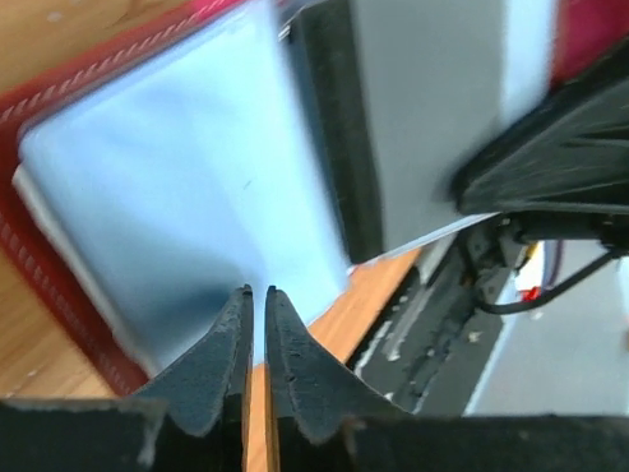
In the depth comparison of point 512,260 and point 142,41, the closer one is point 142,41.
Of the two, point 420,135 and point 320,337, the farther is point 320,337.
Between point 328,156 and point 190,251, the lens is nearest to point 190,251.
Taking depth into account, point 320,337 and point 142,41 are 0.205 m apart.
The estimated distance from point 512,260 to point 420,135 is 0.336 m.
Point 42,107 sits 0.097 m from the camera.
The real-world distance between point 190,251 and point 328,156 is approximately 0.045 m.
